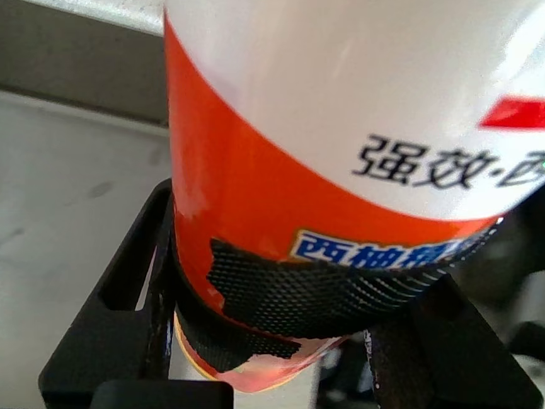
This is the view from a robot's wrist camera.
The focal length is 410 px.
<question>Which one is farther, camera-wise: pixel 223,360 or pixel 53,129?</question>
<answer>Pixel 53,129 is further.</answer>
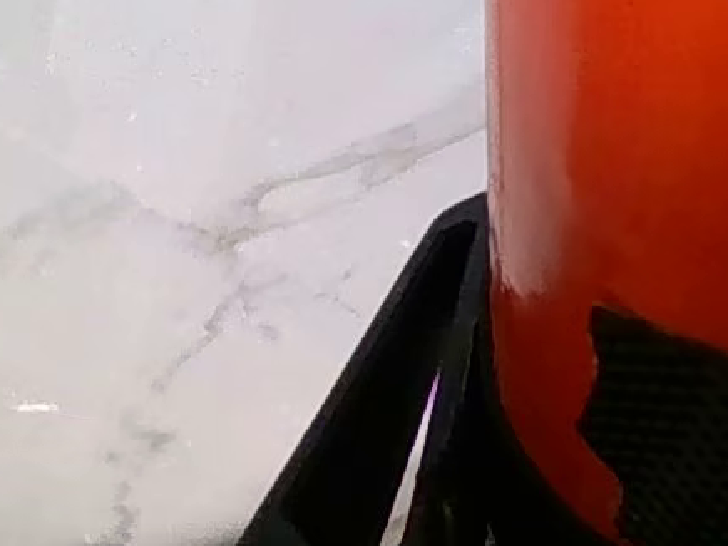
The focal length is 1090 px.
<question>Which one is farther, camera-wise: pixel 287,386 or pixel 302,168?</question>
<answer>Pixel 287,386 is further.</answer>
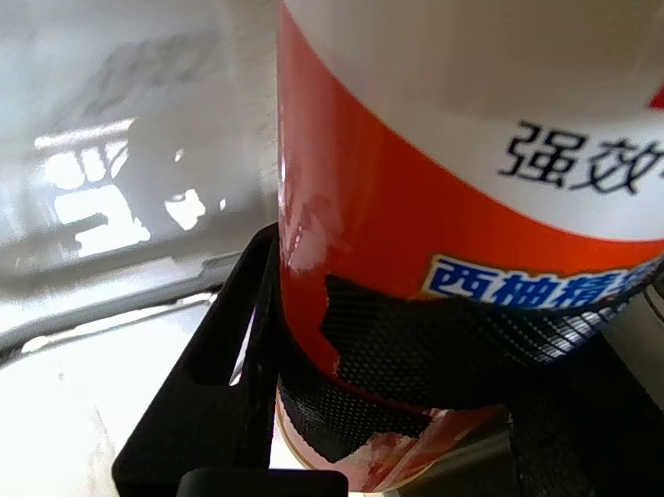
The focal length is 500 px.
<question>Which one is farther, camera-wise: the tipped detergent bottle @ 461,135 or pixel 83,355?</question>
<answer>Pixel 83,355 is further.</answer>
